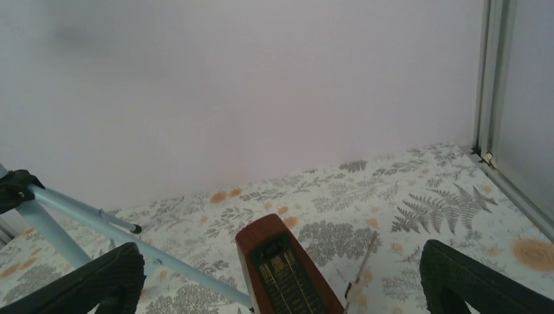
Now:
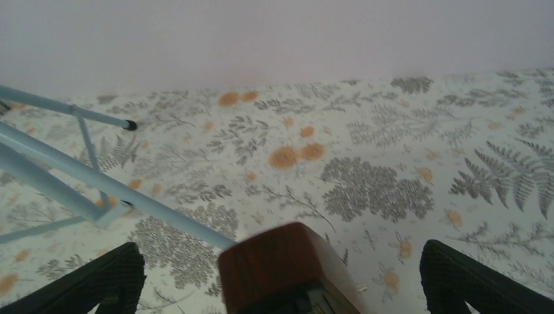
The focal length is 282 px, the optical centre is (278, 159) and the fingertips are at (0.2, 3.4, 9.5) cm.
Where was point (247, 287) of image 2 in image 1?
[253, 241]
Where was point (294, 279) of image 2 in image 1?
[275, 232]
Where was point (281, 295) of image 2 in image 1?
[270, 239]
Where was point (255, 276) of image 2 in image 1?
[256, 236]
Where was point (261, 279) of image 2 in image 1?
[259, 236]
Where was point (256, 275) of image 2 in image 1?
[257, 236]
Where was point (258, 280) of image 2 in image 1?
[258, 237]
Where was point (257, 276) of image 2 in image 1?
[257, 236]
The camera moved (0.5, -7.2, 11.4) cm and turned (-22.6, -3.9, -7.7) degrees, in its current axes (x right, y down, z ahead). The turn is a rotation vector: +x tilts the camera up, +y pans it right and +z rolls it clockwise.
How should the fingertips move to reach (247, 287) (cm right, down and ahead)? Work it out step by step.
In image 1: (253, 241)
Lens distortion: small
Without the rotation = (253, 241) rotated by (22.6, 3.9, 7.7) degrees = (270, 125)
Parallax in y = 125 - 287 = -162 px
Pixels from centre = 125 - 159 = -34 px
Depth = (focal length * move down - pixels from centre * move ahead) / parallax = (282 * (-7.2) - (-34) * 11.4) / (-162) = (-2030.4 - (-387.6)) / (-162) = -1642.8 / (-162) = 10.1 cm
Right of the camera = (x - centre x) * depth / focal length = (247 - 278) * 10.1 / 282 = -1.1 cm
Down from the camera = (y - centre y) * depth / focal length = (287 - 159) * 10.1 / 282 = 4.6 cm
Offset = (right, down, depth) - fingertips = (-1.1, 4.6, 10.1) - (0.2, 3.4, 9.5) = (-1.3, 1.2, 0.6) cm
Between the fingers? maybe
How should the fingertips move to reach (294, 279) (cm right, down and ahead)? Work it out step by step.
In image 1: (275, 232)
Lens distortion: small
Without the rotation = (275, 232) rotated by (22.6, 3.9, 7.7) degrees = (292, 119)
Parallax in y = 119 - 279 = -160 px
Pixels from centre = 119 - 159 = -40 px
Depth = (focal length * move down - pixels from centre * move ahead) / parallax = (282 * (-7.2) - (-40) * 11.4) / (-160) = (-2030.4 - (-456)) / (-160) = -1574.4 / (-160) = 9.8 cm
Right of the camera = (x - centre x) * depth / focal length = (294 - 278) * 9.8 / 282 = 0.6 cm
Down from the camera = (y - centre y) * depth / focal length = (279 - 159) * 9.8 / 282 = 4.2 cm
Offset = (right, down, depth) - fingertips = (0.6, 4.2, 9.8) - (0.2, 3.4, 9.5) = (0.4, 0.8, 0.3) cm
Between the fingers? yes
